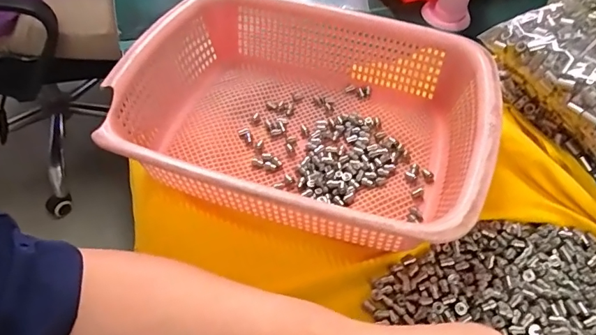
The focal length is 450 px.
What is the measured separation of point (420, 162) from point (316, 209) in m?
0.152

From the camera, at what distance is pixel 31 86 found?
99.2 centimetres

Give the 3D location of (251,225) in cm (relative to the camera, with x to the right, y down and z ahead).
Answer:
(-3.7, 4.6, 36.1)

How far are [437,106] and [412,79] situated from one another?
1.39 inches

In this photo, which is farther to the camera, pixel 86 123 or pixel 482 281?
pixel 86 123

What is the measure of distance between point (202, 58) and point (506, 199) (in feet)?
1.021

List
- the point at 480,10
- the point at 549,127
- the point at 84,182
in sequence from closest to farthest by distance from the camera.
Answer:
the point at 549,127 < the point at 480,10 < the point at 84,182

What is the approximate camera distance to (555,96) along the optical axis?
365mm

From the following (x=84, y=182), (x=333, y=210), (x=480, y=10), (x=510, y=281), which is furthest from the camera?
(x=84, y=182)

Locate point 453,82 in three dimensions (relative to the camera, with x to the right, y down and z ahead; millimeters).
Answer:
(144, -78, 408)

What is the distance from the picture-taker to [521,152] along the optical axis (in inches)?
15.33

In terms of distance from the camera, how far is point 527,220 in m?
0.364

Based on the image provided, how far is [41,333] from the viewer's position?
23.7 cm

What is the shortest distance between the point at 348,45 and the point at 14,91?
864 mm

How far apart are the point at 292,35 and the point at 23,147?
1.163 meters

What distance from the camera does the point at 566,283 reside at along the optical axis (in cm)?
32.2

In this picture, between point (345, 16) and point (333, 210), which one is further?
point (345, 16)

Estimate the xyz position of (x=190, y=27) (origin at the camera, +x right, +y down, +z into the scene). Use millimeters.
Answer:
(-100, -131, 420)

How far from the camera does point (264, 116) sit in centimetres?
43.1

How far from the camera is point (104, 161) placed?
1383mm

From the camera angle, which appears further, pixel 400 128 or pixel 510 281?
pixel 400 128

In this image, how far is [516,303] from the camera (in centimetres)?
30.9

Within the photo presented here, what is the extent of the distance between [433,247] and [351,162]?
0.324 ft
